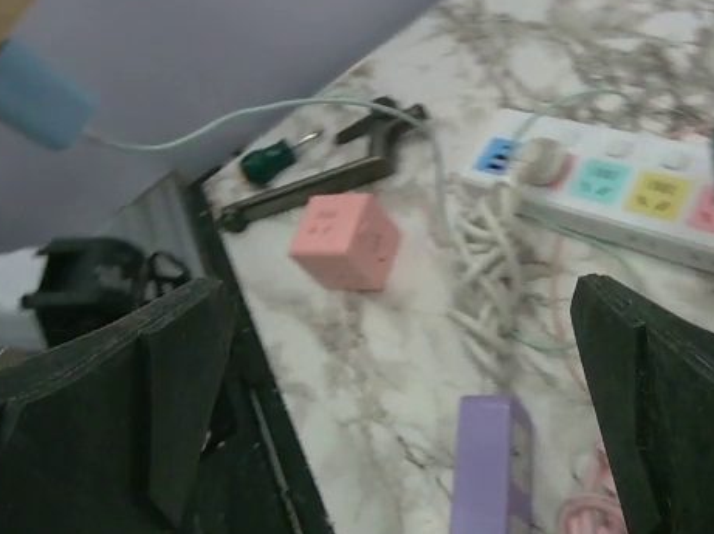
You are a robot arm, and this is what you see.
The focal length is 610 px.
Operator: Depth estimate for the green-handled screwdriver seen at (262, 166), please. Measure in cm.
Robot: 63.6
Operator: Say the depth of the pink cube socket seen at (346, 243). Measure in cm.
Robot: 46.0
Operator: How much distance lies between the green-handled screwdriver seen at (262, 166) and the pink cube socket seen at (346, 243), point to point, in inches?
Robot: 8.7
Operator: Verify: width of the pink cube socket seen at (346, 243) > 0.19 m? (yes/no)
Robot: no
